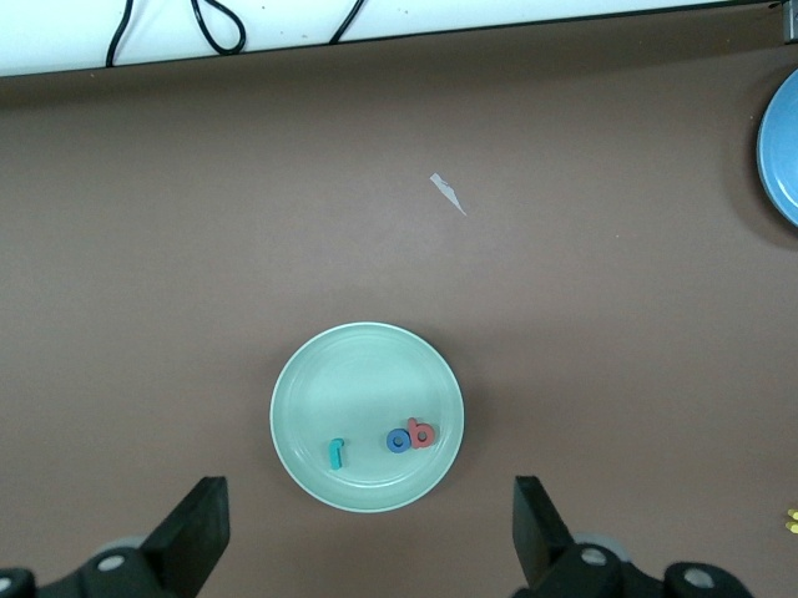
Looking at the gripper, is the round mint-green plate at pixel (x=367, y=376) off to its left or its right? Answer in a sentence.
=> In this image, the round mint-green plate at pixel (x=367, y=376) sits on the gripper's left.
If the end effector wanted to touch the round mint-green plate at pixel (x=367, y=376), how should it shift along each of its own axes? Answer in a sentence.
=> It's 2.8 cm to the left, 4.5 cm down and 34.5 cm forward.
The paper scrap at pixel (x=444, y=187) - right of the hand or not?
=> yes
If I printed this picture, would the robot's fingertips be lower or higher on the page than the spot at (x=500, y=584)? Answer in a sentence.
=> The robot's fingertips are higher in the picture.
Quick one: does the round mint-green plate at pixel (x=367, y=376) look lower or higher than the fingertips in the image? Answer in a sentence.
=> In the image, the round mint-green plate at pixel (x=367, y=376) appears higher than the fingertips.
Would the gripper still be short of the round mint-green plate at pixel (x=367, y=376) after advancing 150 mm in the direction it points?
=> yes
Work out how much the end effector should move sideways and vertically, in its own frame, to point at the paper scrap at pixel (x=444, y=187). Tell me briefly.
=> Shift 5.3 cm to the right and 15.3 cm up.
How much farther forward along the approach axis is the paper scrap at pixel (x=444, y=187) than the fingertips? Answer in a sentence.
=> Projected onto the approach axis, the distance from the fingertips to the paper scrap at pixel (x=444, y=187) comes to 35.4 cm.
